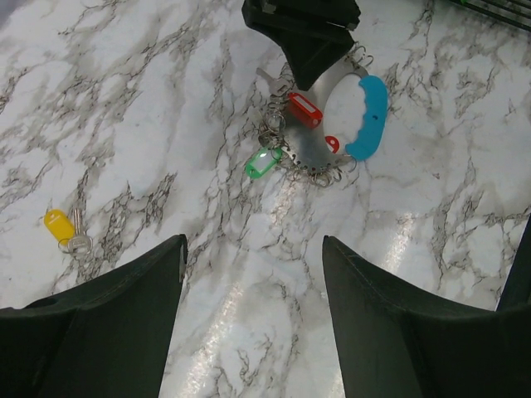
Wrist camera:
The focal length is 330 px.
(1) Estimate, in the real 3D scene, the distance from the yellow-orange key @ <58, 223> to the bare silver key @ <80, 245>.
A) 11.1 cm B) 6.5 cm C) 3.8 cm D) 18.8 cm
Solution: C
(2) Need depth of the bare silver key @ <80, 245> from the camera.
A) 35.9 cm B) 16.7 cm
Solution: A
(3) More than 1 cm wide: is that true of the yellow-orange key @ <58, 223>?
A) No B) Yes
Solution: B
